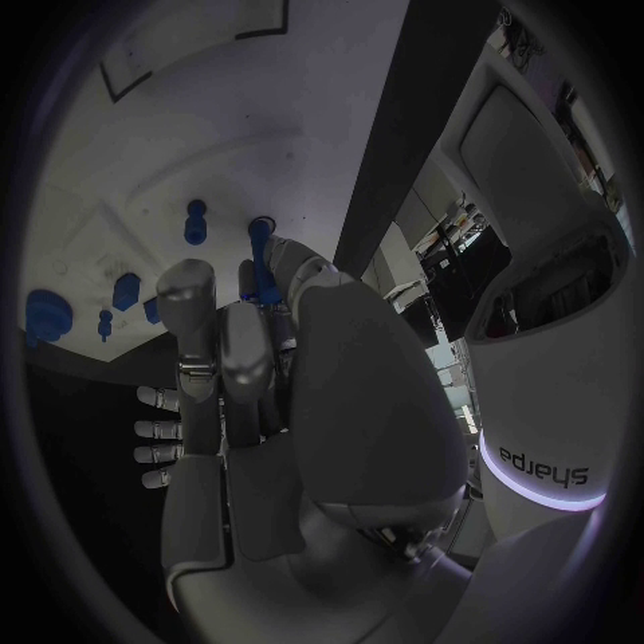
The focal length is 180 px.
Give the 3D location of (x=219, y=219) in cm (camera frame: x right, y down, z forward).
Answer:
(-6.9, -5.8, 10.8)

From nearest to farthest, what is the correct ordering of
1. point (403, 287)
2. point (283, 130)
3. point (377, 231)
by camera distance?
1. point (283, 130)
2. point (377, 231)
3. point (403, 287)

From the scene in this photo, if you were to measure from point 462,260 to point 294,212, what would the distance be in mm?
1147

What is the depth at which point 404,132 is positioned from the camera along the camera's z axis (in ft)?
0.340

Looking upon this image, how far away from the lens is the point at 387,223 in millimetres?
215

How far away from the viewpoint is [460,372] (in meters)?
2.358

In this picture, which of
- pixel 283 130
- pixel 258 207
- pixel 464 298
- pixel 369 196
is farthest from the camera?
pixel 464 298

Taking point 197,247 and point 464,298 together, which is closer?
point 197,247

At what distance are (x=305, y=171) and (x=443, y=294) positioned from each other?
1.217m

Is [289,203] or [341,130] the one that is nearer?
[341,130]

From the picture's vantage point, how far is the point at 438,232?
2.850ft

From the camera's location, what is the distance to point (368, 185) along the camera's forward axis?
0.146 m

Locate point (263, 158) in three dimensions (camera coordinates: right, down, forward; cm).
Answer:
(-3.2, -7.7, 8.7)

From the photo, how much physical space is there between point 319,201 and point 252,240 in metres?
0.065

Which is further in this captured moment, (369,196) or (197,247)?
(369,196)

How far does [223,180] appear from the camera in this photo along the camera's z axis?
0.282ft

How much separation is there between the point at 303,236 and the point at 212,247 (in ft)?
0.284

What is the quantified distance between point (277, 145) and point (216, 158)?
0.114 feet

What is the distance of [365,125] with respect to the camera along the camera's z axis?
0.093 metres

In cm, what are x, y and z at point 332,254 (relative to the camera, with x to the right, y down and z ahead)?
(1.9, -7.0, 22.6)

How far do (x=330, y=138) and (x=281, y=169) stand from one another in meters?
0.037

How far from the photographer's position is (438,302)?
103.3 centimetres

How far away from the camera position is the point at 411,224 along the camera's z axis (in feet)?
3.059
